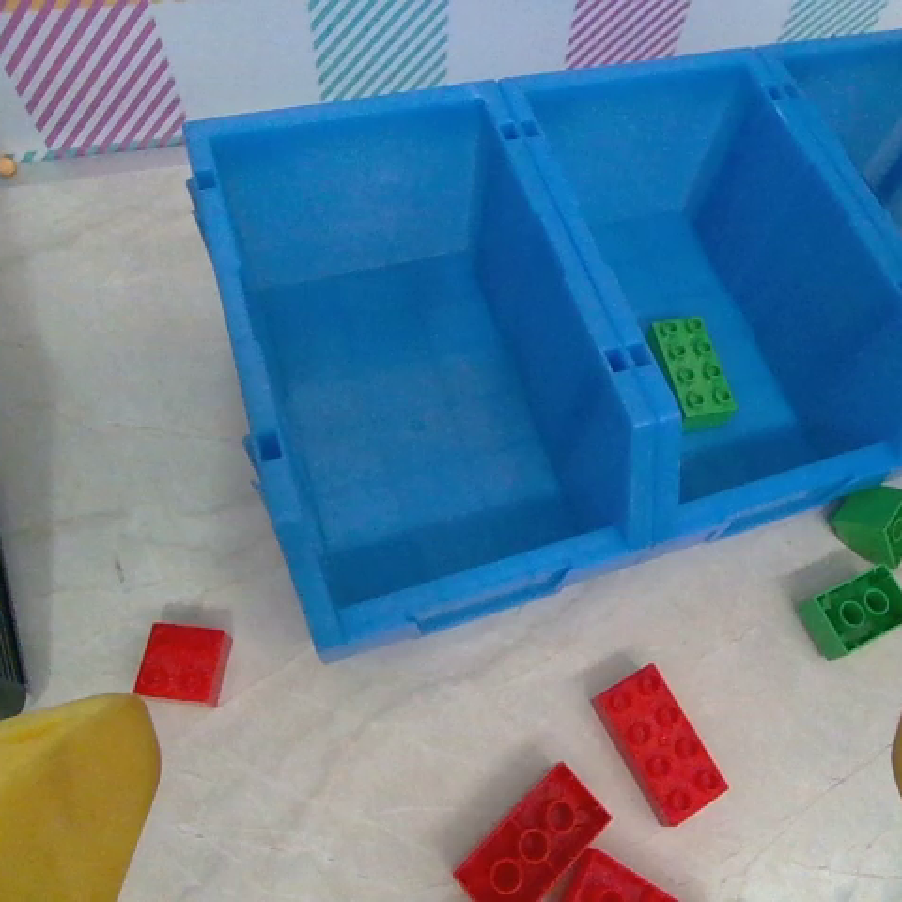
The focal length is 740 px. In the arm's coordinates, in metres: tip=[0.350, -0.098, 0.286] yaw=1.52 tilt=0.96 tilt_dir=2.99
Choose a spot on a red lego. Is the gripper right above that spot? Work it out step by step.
Red lego: at (559, 818)
Where the gripper would land: (438, 818)
Offset right in the image ≈ 0.051 m
Offset up in the image ≈ 0.000 m
Image right, in the arm's axes = (cos(yaw), sin(yaw)) = (cos(1.52), sin(1.52)) = (0.051, 0.999)
Image up, in the arm's axes = (-sin(yaw), cos(yaw)) = (-0.999, 0.051)
Move = offset right × image right + offset up × image up = 0.051 × (0.051, 0.999) + 0.000 × (-0.999, 0.051) = (0.003, 0.051) m
New position = tip + move = (0.350, -0.098) + (0.003, 0.051) = (0.353, -0.047) m
Length of the move = √(0.003² + 0.051²) = 0.051 m
Lined up (within 0.02 m)? 0.051 ≥ 0.02, so no
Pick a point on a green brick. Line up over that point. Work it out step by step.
Green brick: at (872, 521)
Where the gripper would land: (438, 818)
Offset right in the image ≈ 0.221 m
Offset up in the image ≈ 0.139 m
Image right, in the arm's axes = (cos(yaw), sin(yaw)) = (cos(1.52), sin(1.52)) = (0.051, 0.999)
Image up, in the arm's axes = (-sin(yaw), cos(yaw)) = (-0.999, 0.051)
Move = offset right × image right + offset up × image up = 0.221 × (0.051, 0.999) + 0.139 × (-0.999, 0.051) = (-0.128, 0.228) m
New position = tip + move = (0.350, -0.098) + (-0.128, 0.228) = (0.222, 0.130) m
Length of the move = √((-0.128)² + 0.228²) = 0.261 m
Lined up before moving (within 0.02 m)? 0.261 ≥ 0.02, so no
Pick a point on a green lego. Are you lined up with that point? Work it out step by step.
Green lego: at (681, 342)
Where the gripper would land: (438, 818)
Offset right in the image ≈ 0.128 m
Offset up in the image ≈ 0.247 m
Image right, in the arm's axes = (cos(yaw), sin(yaw)) = (cos(1.52), sin(1.52)) = (0.051, 0.999)
Image up, in the arm's axes = (-sin(yaw), cos(yaw)) = (-0.999, 0.051)
Move = offset right × image right + offset up × image up = 0.128 × (0.051, 0.999) + 0.247 × (-0.999, 0.051) = (-0.240, 0.140) m
New position = tip + move = (0.350, -0.098) + (-0.240, 0.140) = (0.110, 0.042) m
Length of the move = √((-0.240)² + 0.140²) = 0.278 m
Lined up (within 0.02 m)? 0.278 ≥ 0.02, so no
